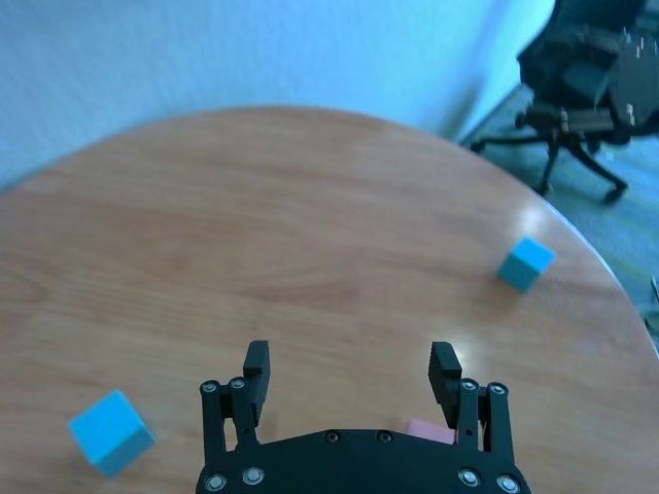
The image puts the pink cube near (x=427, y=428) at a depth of 0.266 m.
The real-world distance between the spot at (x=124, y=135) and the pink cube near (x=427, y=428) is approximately 0.438 m.
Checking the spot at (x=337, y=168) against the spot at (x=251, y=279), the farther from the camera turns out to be the spot at (x=337, y=168).
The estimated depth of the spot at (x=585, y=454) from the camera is 0.263 m.
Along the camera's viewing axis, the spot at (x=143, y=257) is 0.347 m out.
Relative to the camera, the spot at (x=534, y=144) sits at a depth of 1.912 m.
